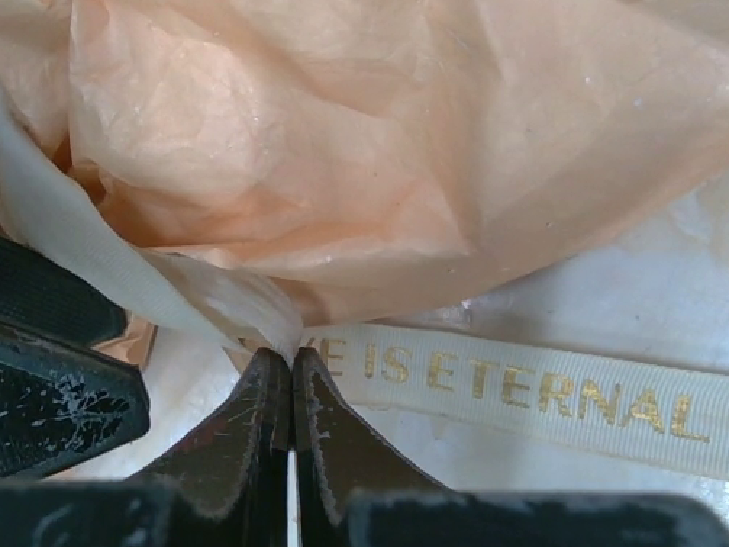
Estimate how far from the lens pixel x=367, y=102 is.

Maybe 11.9 cm.

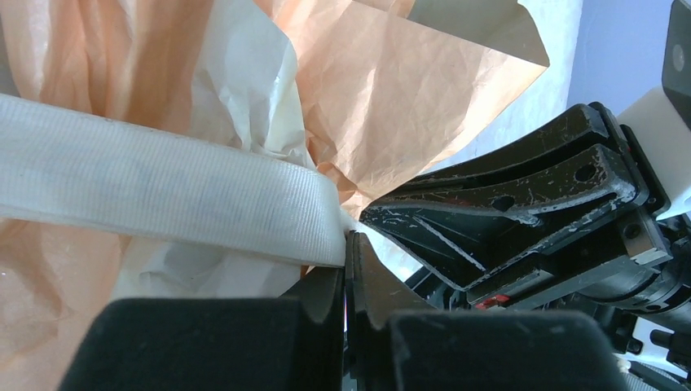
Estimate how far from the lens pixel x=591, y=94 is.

Maybe 54.4 cm.

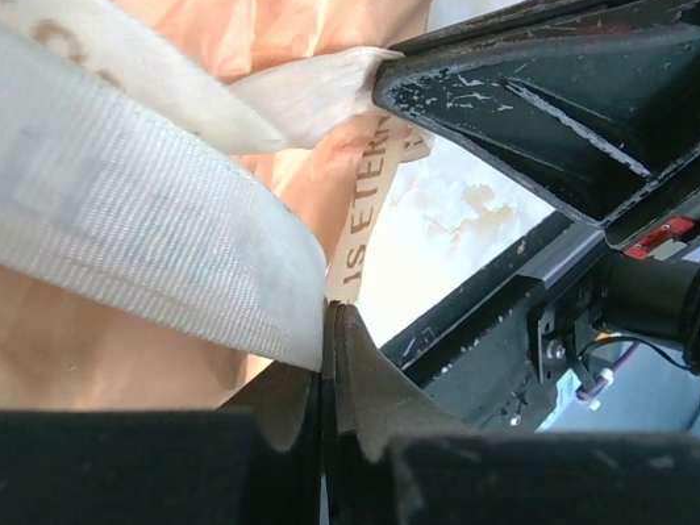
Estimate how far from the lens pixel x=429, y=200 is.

Maybe 27.4 cm.

